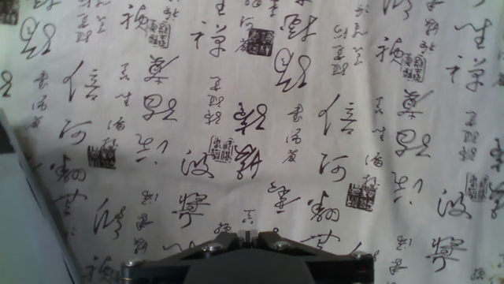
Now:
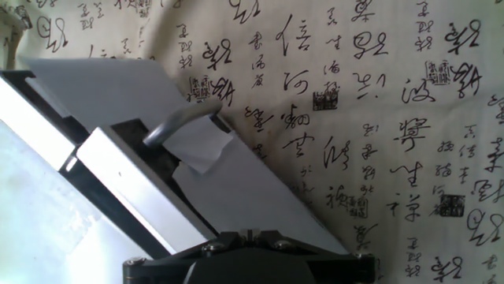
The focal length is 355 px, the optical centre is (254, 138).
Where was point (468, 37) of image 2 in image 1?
[255, 119]
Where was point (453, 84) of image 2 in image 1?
[234, 163]
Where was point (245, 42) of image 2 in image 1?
[29, 78]
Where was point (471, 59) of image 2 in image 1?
[255, 142]
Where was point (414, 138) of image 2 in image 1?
[192, 214]
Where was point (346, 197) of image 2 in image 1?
[111, 271]
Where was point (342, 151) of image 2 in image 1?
[115, 217]
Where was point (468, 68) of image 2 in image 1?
[251, 150]
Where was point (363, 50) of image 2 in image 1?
[152, 112]
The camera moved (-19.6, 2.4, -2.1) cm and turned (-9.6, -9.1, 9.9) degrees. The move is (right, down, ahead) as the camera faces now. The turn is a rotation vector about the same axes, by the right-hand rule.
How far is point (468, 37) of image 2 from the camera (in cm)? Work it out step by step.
Same point in image 1: (255, 119)
Lens distortion: small
Corrected for the turn = (255, 119) rotated by (9.6, 9.1, -9.9) degrees = (304, 53)
Parallax in x = 304 - 468 = -164 px
Pixels from centre = 304 - 254 = 50 px
Depth = (focal length · move right - pixels from centre · move ahead) / parallax = (355 · (-19.6) - 50 · (-2.1)) / (-164) = (-6958 - (-105)) / (-164) = -6853 / (-164) = 41.8 cm
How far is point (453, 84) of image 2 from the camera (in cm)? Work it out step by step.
Same point in image 1: (234, 163)
Lens distortion: small
Corrected for the turn = (234, 163) rotated by (9.6, 9.1, -9.9) degrees = (290, 102)
Parallax in x = 290 - 453 = -163 px
Pixels from centre = 290 - 254 = 36 px
Depth = (focal length · move right - pixels from centre · move ahead) / parallax = (355 · (-19.6) - 36 · (-2.1)) / (-163) = (-6958 - (-75.6)) / (-163) = -6882.4 / (-163) = 42.2 cm
